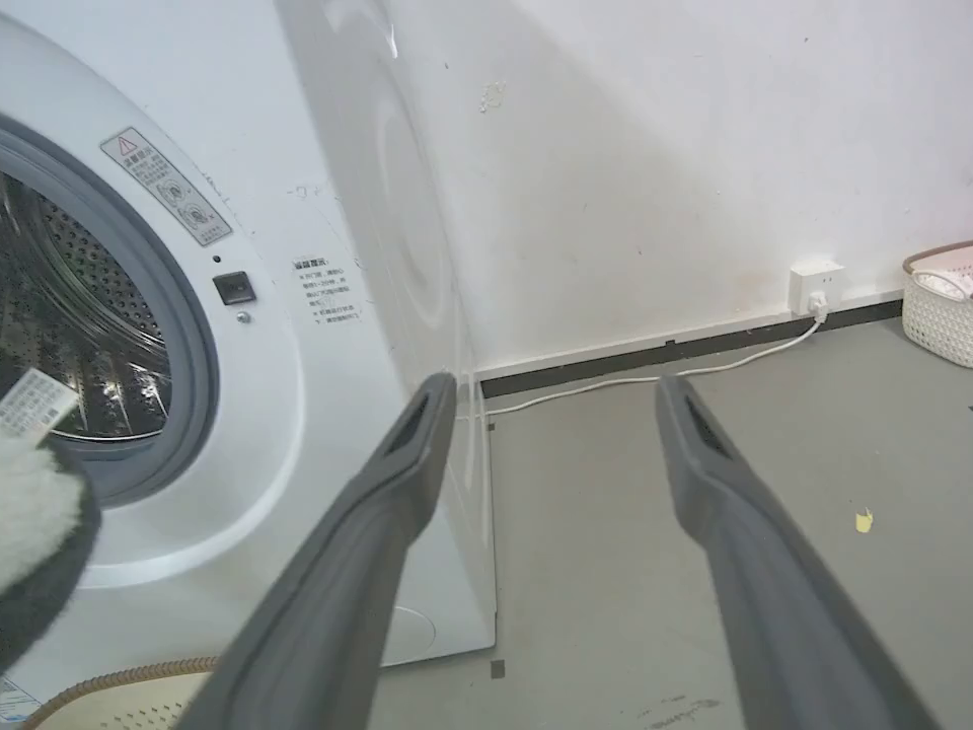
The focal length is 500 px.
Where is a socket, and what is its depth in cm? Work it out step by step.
Position in the image: (814, 275)
Edges: (789, 287), (843, 287)
Size in pixels = 843 - 789 = 54 px
Actual size: about 10.6 cm
Depth = focal length * actual size / size in pixels = 500 * 10.6 / 54 = 98.1 cm
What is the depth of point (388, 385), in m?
0.372
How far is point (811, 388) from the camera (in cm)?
89.5
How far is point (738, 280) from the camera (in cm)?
96.0
